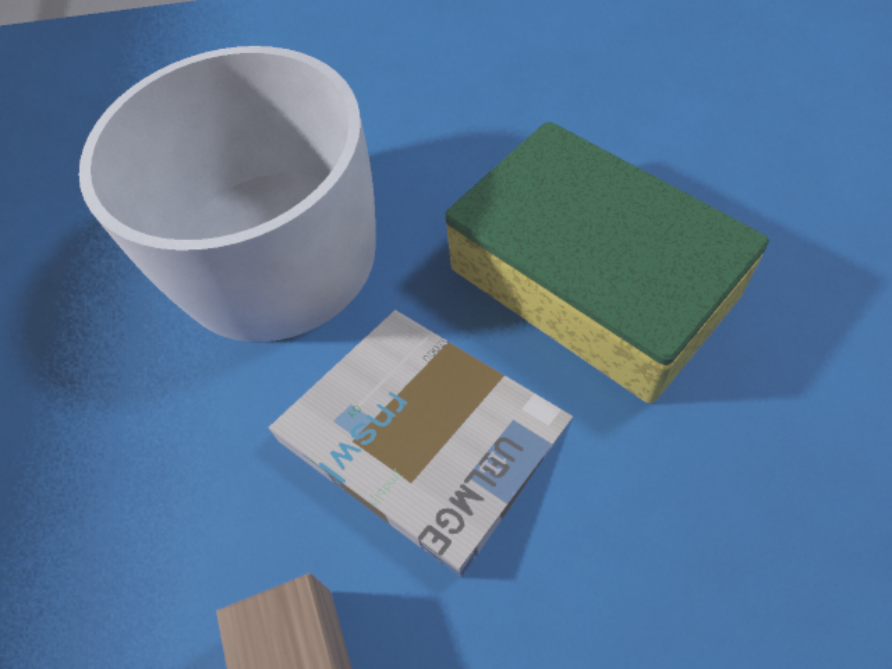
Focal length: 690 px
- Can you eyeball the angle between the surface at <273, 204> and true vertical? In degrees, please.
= 90
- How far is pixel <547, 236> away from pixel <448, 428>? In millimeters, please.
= 81
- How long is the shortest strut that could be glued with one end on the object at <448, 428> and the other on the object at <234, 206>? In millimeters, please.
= 18
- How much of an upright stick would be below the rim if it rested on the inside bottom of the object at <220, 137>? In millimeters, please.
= 63
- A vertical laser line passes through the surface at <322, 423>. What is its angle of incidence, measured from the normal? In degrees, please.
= 11
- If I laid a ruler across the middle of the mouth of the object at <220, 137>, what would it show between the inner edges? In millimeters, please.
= 95
